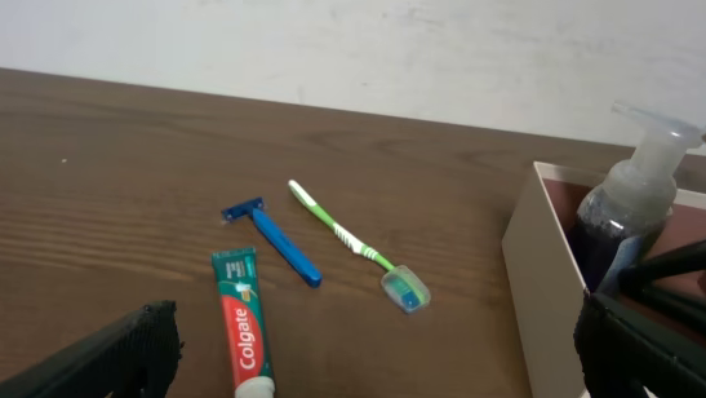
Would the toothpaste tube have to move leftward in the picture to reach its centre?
no
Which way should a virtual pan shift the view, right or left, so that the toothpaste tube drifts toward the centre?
left
